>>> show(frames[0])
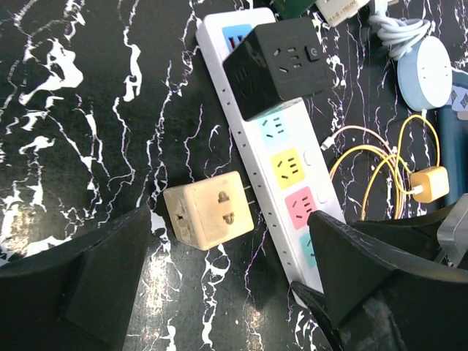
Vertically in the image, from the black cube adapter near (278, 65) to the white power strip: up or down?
Down.
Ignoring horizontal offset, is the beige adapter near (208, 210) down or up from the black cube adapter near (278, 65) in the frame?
Down.
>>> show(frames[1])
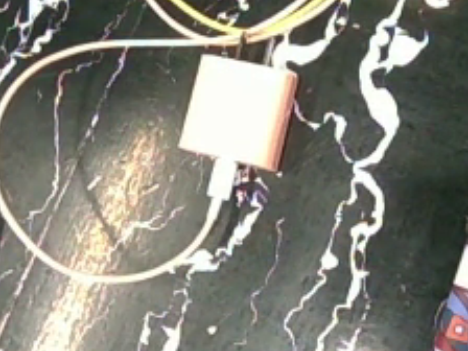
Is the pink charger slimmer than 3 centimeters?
Nope.
